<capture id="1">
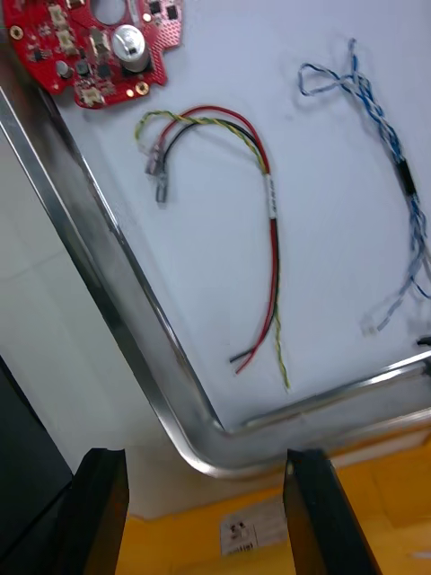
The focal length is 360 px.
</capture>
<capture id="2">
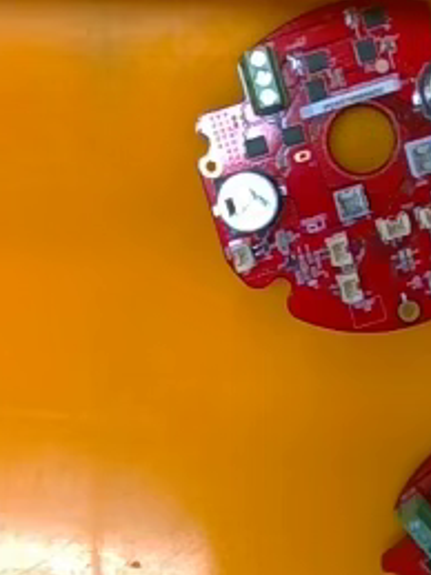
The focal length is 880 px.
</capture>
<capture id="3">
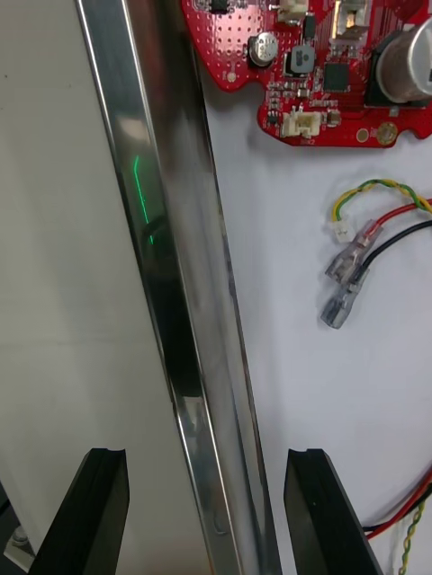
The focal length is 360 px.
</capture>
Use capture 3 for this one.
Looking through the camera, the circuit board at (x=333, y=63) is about 3.5 inches away.
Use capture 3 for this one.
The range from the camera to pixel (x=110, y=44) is 2.9 inches.
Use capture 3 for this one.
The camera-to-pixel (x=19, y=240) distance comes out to 4.9 inches.
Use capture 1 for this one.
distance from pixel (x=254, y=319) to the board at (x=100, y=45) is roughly 6.8 inches
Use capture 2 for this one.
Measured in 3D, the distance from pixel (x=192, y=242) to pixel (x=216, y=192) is 0.8 inches.
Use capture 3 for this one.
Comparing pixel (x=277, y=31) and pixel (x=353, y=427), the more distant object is pixel (x=353, y=427).
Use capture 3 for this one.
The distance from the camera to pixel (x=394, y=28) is 3.5 inches.
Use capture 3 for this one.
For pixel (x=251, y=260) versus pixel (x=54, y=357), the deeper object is pixel (x=54, y=357).
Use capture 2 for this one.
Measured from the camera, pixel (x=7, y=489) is 11.4 inches away.
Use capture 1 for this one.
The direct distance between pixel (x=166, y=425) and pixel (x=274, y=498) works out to 3.8 inches.
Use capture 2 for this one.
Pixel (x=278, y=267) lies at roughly 9.7 inches from the camera.
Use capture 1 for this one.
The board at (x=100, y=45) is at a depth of 7.2 inches.
